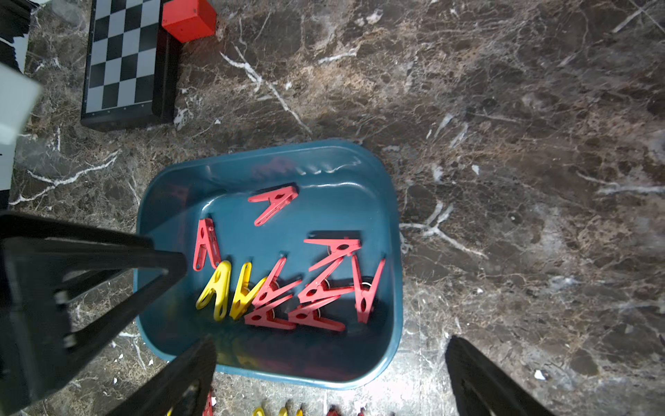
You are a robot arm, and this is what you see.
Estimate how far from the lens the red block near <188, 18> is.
Approx. 282 mm
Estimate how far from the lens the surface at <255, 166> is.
Approx. 210 mm
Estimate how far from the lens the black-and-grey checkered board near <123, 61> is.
Approx. 309 mm
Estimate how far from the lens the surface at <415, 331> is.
Approx. 209 mm
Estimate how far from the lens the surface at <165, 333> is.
Approx. 226 mm
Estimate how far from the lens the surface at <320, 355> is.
Approx. 193 mm
